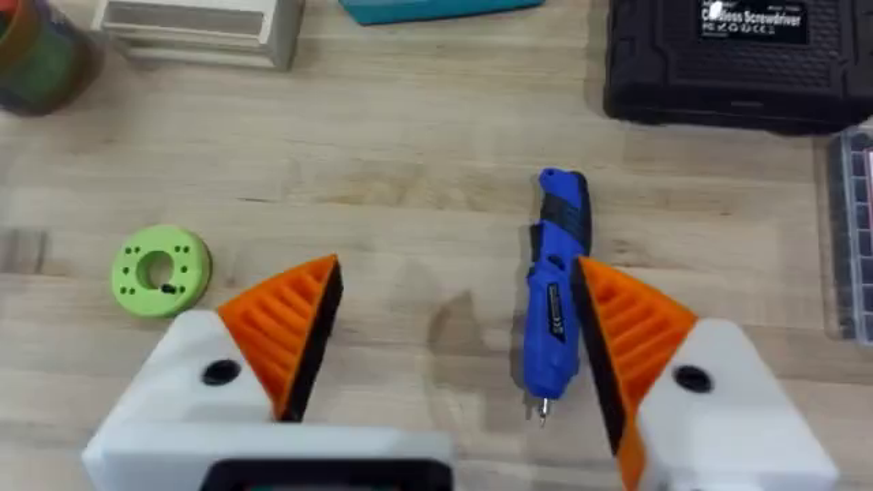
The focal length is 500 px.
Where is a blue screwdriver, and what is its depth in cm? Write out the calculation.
Position in the image: (562, 229)
Edges: (546, 418), (566, 172)
Size in the image = √((566 − 546)² + (418 − 172)²) = 247 px
Actual size ≈ 21.7 cm
Depth = focal length × actual size / size in the image = 500 × 21.7 / 247 = 43.9 cm
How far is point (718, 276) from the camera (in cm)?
46.0
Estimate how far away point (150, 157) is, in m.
0.520
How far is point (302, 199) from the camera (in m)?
0.500
